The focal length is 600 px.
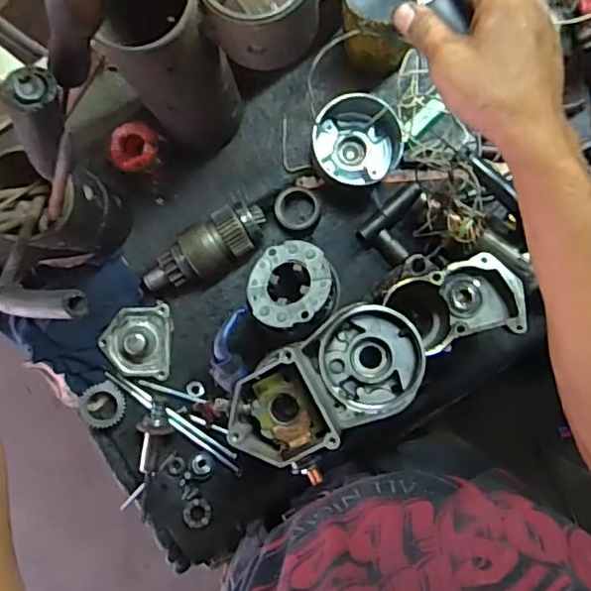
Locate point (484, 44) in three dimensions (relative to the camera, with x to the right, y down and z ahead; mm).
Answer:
(115, -153, 365)

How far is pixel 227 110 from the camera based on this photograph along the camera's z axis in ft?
2.012

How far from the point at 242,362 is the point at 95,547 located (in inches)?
44.91

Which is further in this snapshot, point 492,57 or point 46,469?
point 46,469

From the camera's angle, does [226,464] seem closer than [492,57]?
No

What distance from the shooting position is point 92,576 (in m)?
1.480

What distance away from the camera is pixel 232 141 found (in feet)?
2.205

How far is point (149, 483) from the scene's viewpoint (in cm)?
65.0

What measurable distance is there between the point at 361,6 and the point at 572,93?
270 mm

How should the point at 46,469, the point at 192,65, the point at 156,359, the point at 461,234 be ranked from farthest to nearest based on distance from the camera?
the point at 46,469 > the point at 156,359 > the point at 461,234 > the point at 192,65

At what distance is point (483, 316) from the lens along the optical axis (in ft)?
1.921

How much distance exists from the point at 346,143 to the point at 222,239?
17.6 centimetres

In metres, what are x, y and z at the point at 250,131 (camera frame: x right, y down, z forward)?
(-0.050, -0.183, 0.670)

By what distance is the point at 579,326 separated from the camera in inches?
14.90

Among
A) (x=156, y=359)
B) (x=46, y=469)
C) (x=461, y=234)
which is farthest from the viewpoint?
(x=46, y=469)

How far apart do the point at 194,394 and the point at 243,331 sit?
11.4 cm

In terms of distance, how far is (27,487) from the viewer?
4.704 feet

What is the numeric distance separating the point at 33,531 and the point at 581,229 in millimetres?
1465

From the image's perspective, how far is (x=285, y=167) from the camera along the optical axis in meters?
0.663

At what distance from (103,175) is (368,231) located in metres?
0.298

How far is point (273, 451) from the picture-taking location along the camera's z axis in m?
0.456

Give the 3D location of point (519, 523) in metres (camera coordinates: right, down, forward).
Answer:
(0.146, 0.148, 0.391)

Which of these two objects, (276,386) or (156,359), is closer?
(276,386)
